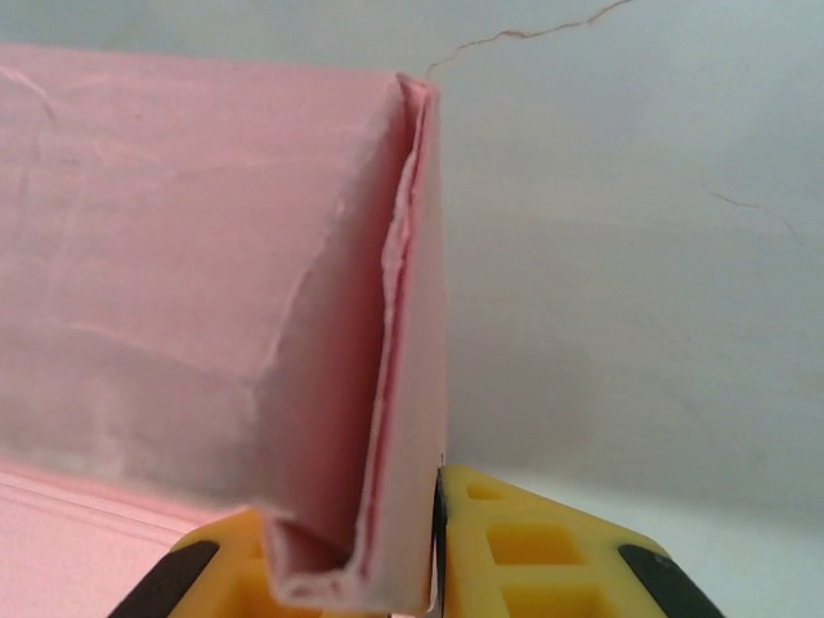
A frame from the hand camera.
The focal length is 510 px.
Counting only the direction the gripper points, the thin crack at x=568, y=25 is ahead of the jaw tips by 0.106 metres.
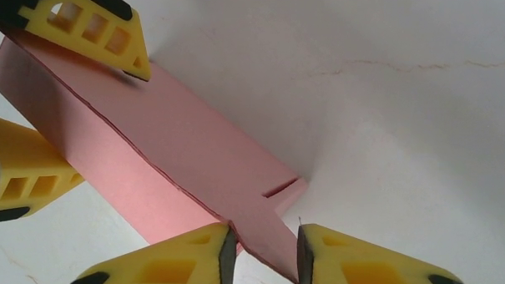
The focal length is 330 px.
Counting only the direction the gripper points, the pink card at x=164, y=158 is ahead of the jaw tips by 0.033 metres.
